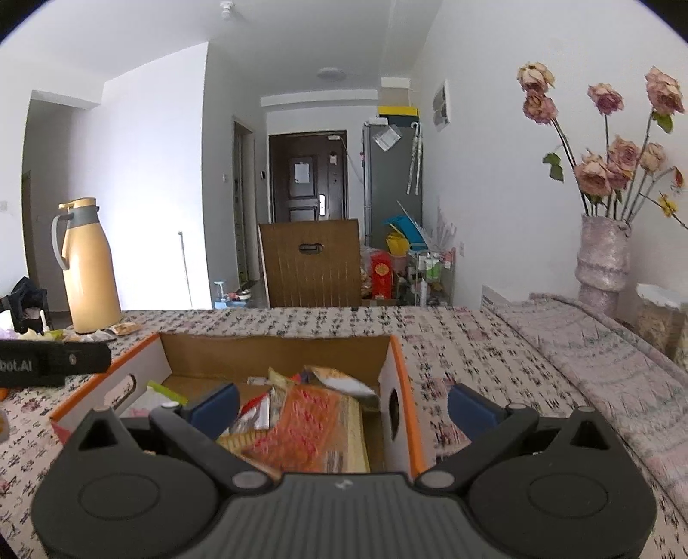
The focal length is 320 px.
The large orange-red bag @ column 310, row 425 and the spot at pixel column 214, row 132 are 3.2 m apart.
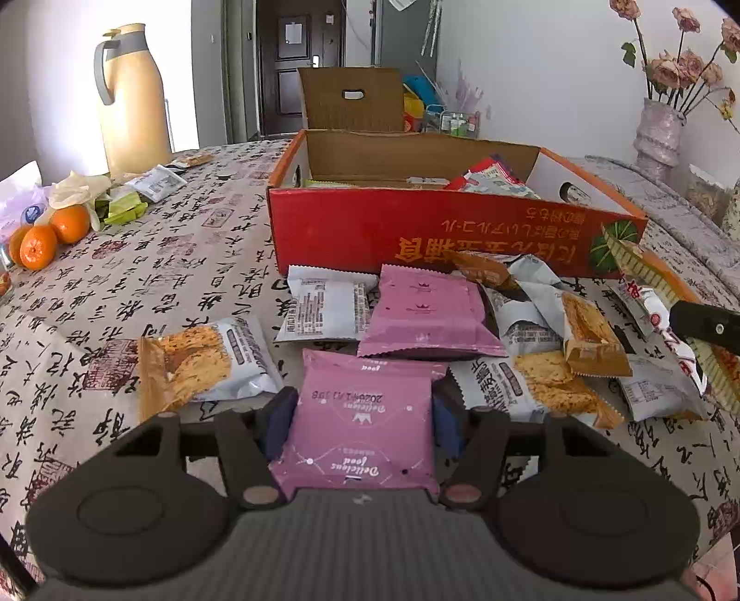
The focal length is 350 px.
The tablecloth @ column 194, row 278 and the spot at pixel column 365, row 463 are 0.2 m apart.
